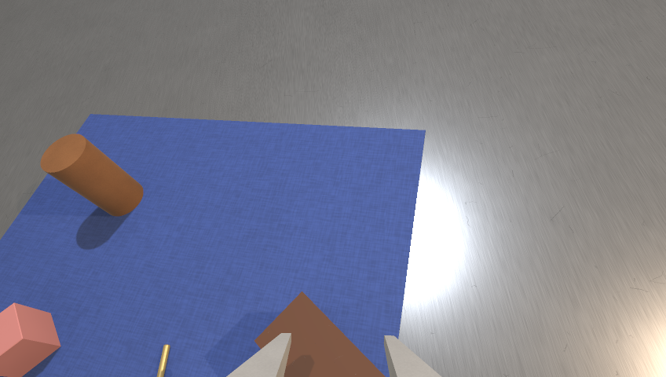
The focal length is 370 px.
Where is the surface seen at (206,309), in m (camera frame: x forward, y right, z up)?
(0.287, -0.099, -0.094)

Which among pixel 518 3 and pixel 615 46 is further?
pixel 518 3

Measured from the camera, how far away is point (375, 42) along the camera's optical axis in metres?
0.417

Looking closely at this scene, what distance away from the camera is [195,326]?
28.1 cm

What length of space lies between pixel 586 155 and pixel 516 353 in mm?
168

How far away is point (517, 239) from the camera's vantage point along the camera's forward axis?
0.270m

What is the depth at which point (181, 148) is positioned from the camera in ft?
1.265

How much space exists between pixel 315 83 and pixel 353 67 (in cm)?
4.5

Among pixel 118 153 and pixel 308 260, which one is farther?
pixel 118 153

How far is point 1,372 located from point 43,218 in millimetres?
153

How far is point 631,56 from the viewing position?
33.7cm

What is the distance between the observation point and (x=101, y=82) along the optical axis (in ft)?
1.576

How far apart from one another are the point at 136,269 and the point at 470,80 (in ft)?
1.163

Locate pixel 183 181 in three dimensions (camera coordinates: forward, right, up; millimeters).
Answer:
(361, -147, 7)

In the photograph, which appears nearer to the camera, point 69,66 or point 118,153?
point 118,153

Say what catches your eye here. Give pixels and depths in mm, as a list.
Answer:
- cylinder [92, 174]: 308 mm
- cube [25, 339]: 267 mm

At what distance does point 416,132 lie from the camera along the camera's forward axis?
33.8cm

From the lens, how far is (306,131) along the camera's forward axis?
364 mm
